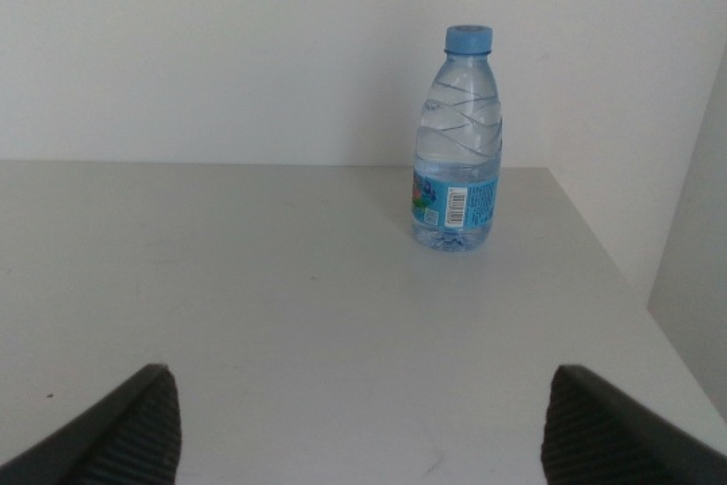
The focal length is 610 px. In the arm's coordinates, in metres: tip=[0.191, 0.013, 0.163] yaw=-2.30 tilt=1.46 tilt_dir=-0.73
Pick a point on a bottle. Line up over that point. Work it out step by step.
Bottle: at (458, 147)
Going straight down, the gripper lands: below the image
Error right in the image ~ 0.082 m
Error up in the image ~ 0.336 m
Image right, in the arm's axes = (cos(yaw), sin(yaw)) = (cos(-2.30), sin(-2.30)) = (-0.666, -0.746)
Image up, in the arm's axes = (-sin(yaw), cos(yaw)) = (0.746, -0.666)
Move = error right * image right + error up * image up = 0.082 * (-0.666, -0.746) + 0.336 * (0.746, -0.666) = (0.196, -0.285) m
Goal = tip + move = (0.191, 0.013) + (0.196, -0.285) = (0.387, -0.272) m
Distance to move = sqrt(0.196**2 + (-0.285)**2) = 0.346 m
Lined up before the move (within 0.02 m)? 0.346 >= 0.02, so no
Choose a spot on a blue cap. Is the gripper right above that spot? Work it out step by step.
Blue cap: at (470, 38)
Going straight down, the gripper lands: below the image
Error right in the image ~ 0.083 m
Error up in the image ~ 0.344 m
Image right, in the arm's axes = (cos(yaw), sin(yaw)) = (cos(-2.30), sin(-2.30)) = (-0.666, -0.746)
Image up, in the arm's axes = (-sin(yaw), cos(yaw)) = (0.746, -0.666)
Move = error right * image right + error up * image up = 0.083 * (-0.666, -0.746) + 0.344 * (0.746, -0.666) = (0.201, -0.291) m
Goal = tip + move = (0.191, 0.013) + (0.201, -0.291) = (0.392, -0.278) m
Distance to move = sqrt(0.201**2 + (-0.291)**2) = 0.354 m
Lined up (within 0.02 m)? 0.354 >= 0.02, so no
